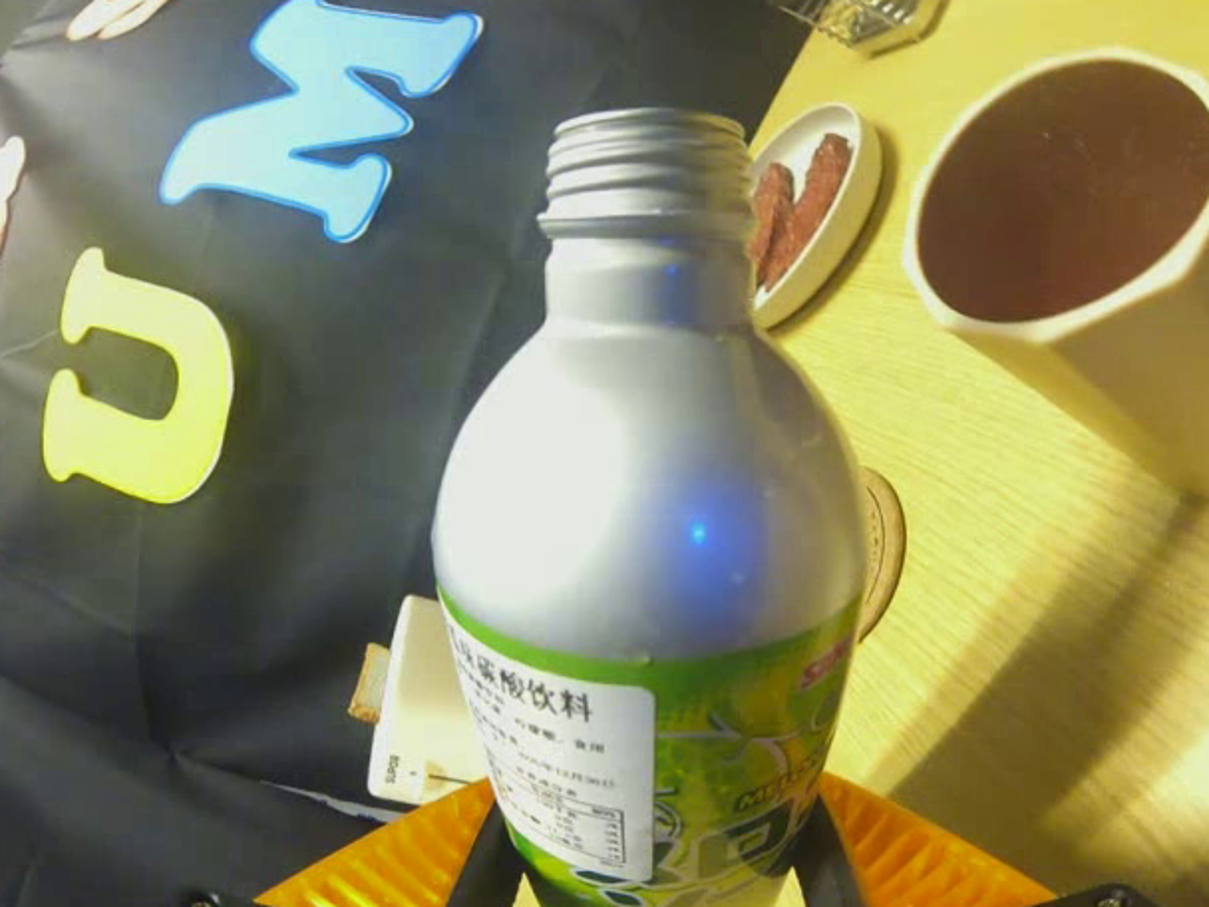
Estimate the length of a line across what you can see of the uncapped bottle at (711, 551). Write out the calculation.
Real span: about 5.7 cm
Endpoints: (435, 513), (867, 573)
Apparent span = sqrt((867 - 435)^2 + (573 - 513)^2) = 436 px
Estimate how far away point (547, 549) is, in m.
0.071
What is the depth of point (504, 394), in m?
0.079
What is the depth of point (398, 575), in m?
0.707
